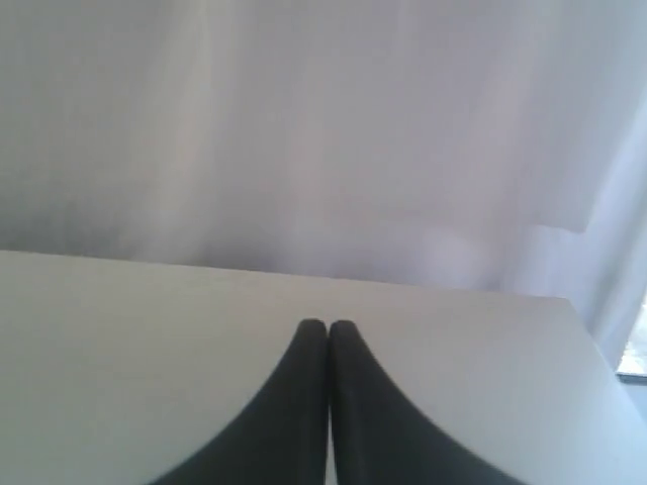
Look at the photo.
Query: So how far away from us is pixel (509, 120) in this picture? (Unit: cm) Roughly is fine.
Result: Maybe 63 cm.
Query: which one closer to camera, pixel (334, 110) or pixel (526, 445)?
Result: Pixel (526, 445) is closer.
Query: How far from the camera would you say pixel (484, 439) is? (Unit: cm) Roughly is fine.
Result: It's 47 cm away.
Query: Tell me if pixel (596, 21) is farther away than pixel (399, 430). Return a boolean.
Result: true
